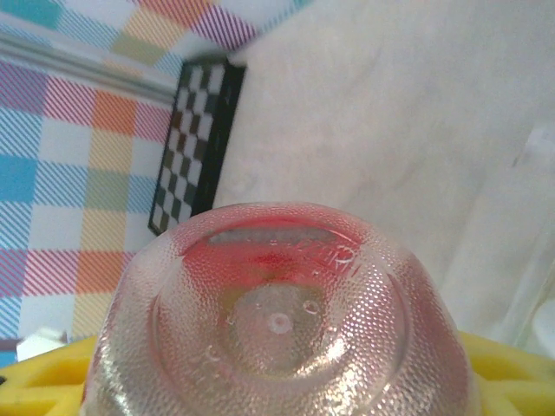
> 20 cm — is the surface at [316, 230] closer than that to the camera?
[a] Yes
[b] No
[a]
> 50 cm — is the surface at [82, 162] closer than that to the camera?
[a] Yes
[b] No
[b]
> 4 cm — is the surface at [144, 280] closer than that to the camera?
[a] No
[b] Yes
[a]
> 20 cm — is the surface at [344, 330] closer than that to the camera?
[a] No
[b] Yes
[b]
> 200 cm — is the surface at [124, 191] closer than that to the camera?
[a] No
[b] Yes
[b]
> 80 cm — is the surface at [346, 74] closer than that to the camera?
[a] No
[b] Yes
[b]
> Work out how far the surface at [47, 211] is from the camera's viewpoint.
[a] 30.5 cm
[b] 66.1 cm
[b]
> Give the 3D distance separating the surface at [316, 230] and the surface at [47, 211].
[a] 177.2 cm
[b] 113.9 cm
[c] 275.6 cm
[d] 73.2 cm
[d]
